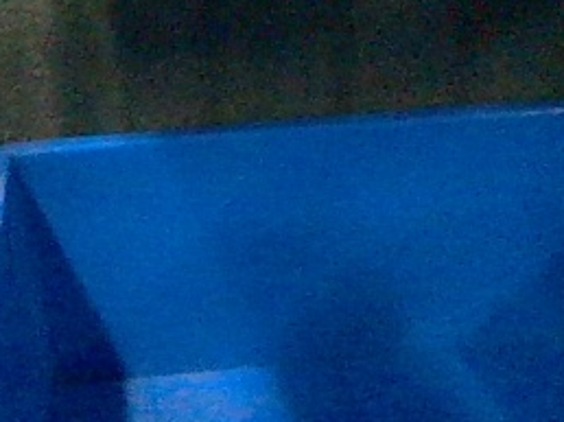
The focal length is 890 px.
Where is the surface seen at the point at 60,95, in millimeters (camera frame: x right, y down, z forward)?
(-128, -67, 507)

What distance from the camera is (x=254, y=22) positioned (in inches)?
20.31

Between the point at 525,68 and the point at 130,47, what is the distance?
0.236 meters

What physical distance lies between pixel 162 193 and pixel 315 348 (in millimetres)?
153

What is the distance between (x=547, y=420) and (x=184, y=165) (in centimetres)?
26.5

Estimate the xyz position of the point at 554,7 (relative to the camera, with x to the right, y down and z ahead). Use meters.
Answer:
(0.155, -0.117, 0.552)

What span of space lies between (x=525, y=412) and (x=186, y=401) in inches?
8.11

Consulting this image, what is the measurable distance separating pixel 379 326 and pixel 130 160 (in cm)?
20.2

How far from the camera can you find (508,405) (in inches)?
22.13

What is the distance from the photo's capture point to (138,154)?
510 mm

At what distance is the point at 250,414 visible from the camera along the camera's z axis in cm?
54.5

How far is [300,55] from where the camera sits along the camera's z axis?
1.735ft

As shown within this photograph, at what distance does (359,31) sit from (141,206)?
0.161m

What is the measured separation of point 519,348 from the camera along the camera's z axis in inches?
24.05

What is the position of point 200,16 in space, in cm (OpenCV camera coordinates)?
(-4.7, -11.0, 50.9)

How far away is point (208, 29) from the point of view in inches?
20.16

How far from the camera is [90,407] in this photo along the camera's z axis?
21.31 inches

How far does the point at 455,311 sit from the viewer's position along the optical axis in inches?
23.68
